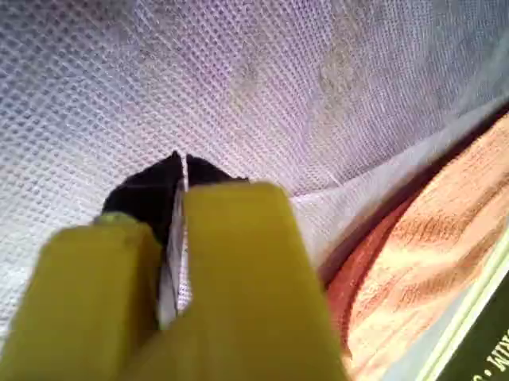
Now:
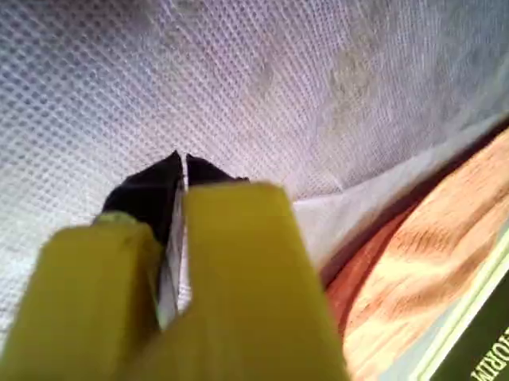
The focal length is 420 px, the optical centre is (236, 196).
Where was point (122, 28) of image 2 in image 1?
[99, 41]
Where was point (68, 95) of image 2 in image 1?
[51, 109]
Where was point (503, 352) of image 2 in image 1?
out of view
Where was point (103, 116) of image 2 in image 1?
[88, 126]
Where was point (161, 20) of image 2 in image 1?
[138, 29]
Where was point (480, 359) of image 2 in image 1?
[496, 344]
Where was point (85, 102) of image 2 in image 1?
[69, 115]
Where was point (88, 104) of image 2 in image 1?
[72, 116]
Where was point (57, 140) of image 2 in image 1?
[44, 153]
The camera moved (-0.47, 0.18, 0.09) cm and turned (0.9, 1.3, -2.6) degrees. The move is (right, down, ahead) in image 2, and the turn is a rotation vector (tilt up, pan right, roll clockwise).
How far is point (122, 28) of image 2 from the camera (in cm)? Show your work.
Same point in image 1: (99, 41)
Lens distortion: small
Corrected for the turn = (99, 41) rotated by (-0.9, -1.3, 2.6) degrees = (96, 41)
Disparity in x = 96 - 122 = -26 px
Pixels from centre = 96 - 236 = -140 px
Depth = (focal length * move right - pixels from centre * move ahead) / disparity = (420 * (-0.47) - (-140) * 0.09) / (-26) = (-197.4 - (-12.6)) / (-26) = -184.8 / (-26) = 7.1 cm
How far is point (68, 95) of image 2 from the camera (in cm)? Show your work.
Same point in image 1: (51, 109)
Lens distortion: small
Corrected for the turn = (51, 109) rotated by (-0.9, -1.3, 2.6) degrees = (44, 106)
Disparity in x = 44 - 68 = -24 px
Pixels from centre = 44 - 236 = -192 px
Depth = (focal length * move right - pixels from centre * move ahead) / disparity = (420 * (-0.47) - (-192) * 0.09) / (-24) = (-197.4 - (-17.28)) / (-24) = -180.12 / (-24) = 7.5 cm
